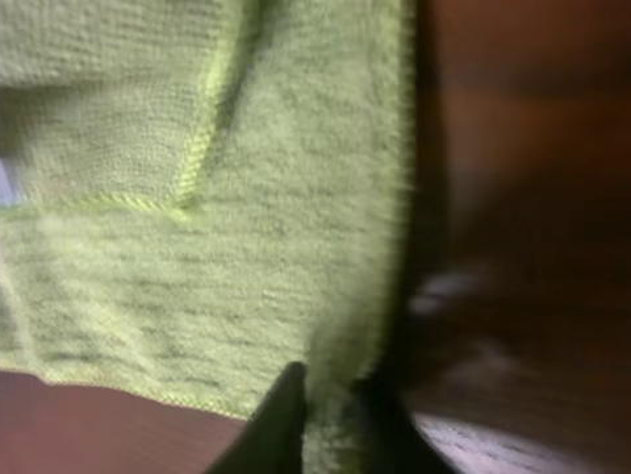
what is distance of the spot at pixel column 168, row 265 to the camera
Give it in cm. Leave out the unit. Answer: 11.8
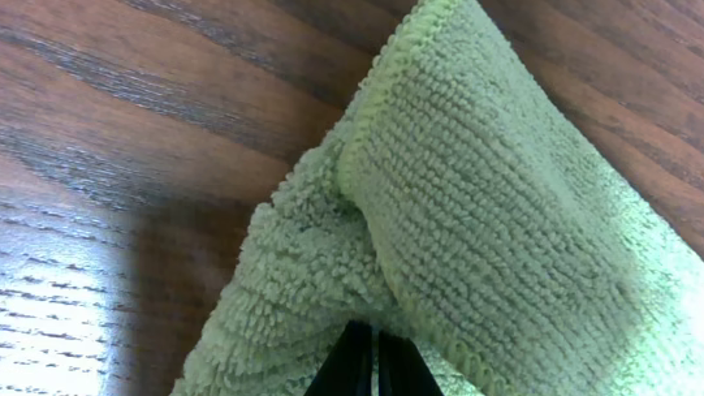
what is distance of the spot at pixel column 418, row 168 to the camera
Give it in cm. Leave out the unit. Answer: 8.0
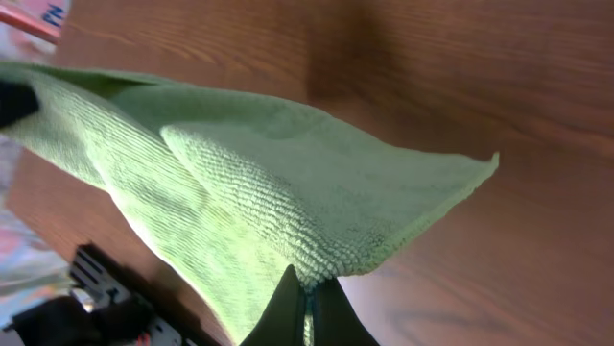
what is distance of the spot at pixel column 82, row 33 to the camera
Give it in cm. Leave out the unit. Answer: 68.8
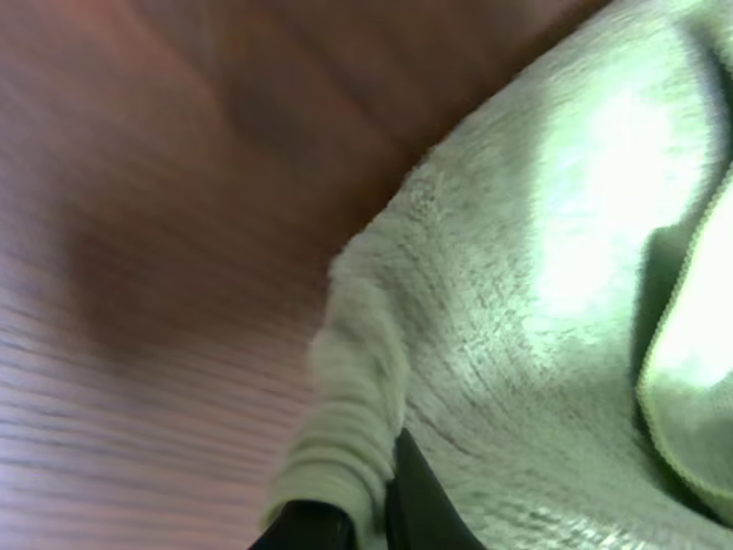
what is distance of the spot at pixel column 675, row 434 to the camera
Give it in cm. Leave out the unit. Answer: 18.0
